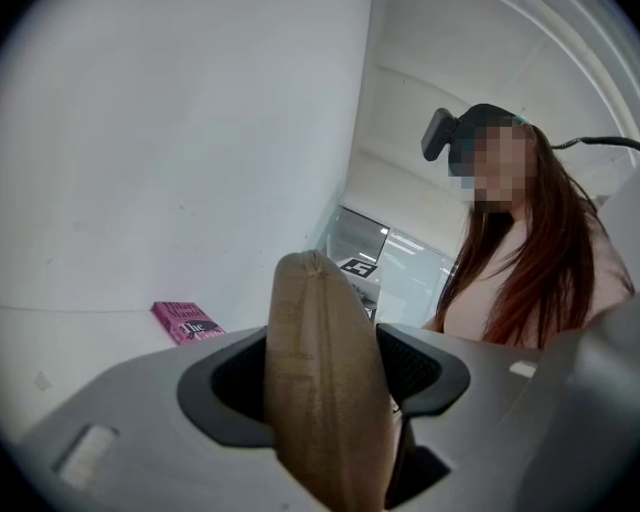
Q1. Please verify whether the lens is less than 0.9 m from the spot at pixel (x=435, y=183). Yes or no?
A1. No.

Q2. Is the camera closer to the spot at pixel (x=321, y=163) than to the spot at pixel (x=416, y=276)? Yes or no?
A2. Yes.

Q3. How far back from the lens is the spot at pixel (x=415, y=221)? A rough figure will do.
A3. 2.2 m.

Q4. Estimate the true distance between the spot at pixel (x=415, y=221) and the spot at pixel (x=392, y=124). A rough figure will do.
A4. 1.4 m.

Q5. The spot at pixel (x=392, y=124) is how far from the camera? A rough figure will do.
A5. 1.3 m.

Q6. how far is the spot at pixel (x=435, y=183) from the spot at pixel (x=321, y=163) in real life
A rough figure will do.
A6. 1.7 m.

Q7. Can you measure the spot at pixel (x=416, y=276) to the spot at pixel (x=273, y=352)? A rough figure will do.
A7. 2.8 m.

